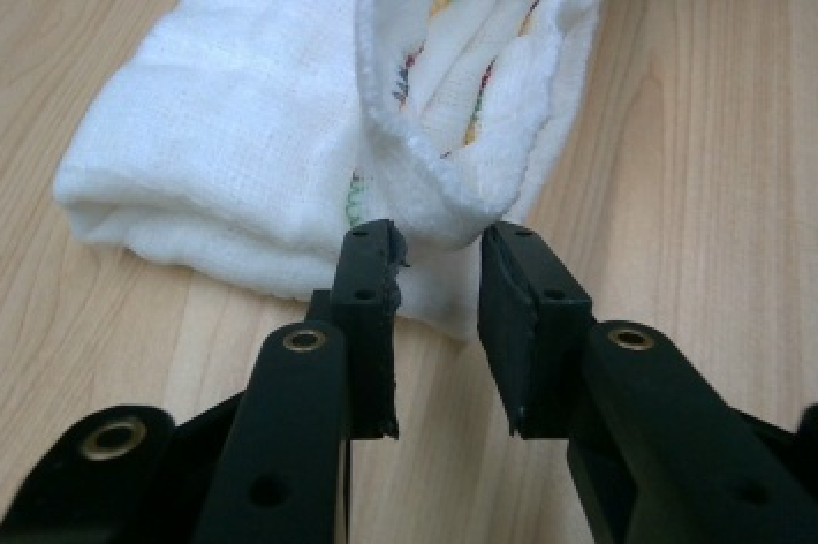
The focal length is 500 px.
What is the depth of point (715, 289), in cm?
12.7
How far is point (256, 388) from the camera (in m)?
0.07
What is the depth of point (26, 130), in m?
0.18
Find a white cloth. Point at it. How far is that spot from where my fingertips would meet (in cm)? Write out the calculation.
Where the fingertips would meet: at (425, 255), depth: about 10.8 cm
White cloth: at (296, 121), depth: about 13.2 cm
Forward = object depth - fingertip depth = 13.2 - 10.8 = 2.4 cm
Right of the fingertips: about -3.3 cm
Down from the fingertips: about -3.7 cm
Straight-line distance = sqrt(forward^2 + right^2 + down^2) = sqrt(2.4^2 + (-3.3)^2 + (-3.7)^2) = 5.5 cm
